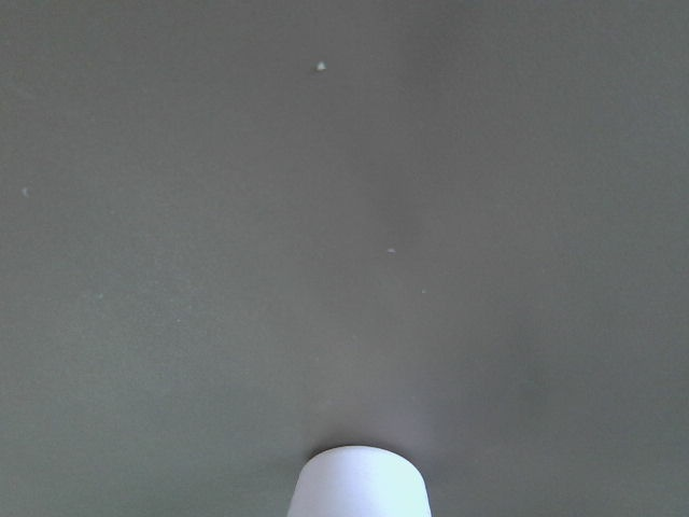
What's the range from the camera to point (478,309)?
17.0 centimetres

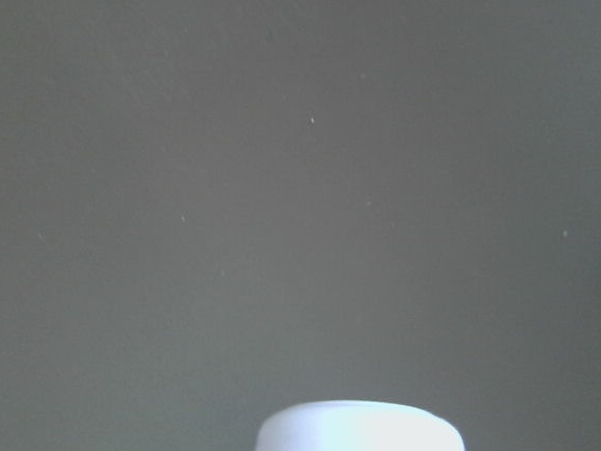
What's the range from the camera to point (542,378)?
34.3 centimetres

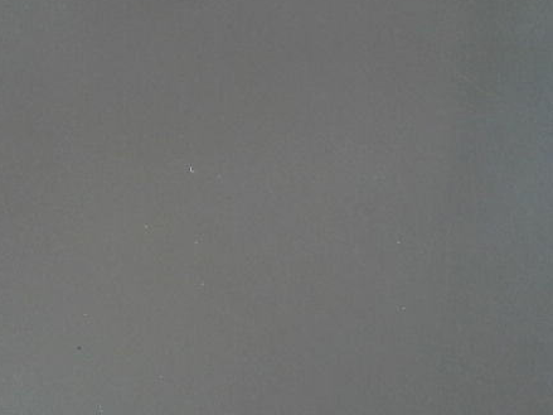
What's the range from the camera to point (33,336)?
33.1 centimetres

